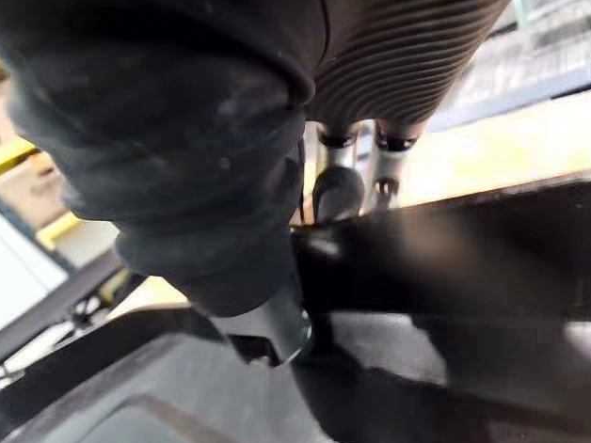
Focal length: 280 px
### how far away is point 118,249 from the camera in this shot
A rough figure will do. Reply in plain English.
It's roughly 73 mm from the lens.

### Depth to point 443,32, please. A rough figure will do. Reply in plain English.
I'd estimate 69 mm.

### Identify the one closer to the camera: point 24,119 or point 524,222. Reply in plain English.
That's point 24,119.

